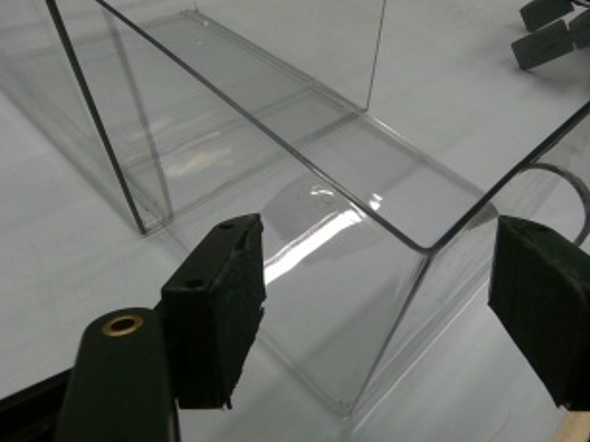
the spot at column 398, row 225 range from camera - 20.3 centimetres
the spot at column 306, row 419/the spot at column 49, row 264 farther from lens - The spot at column 49, row 264
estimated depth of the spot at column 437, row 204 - 21.3 centimetres
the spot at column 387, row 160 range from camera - 23.6 centimetres
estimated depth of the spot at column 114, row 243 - 19.4 centimetres
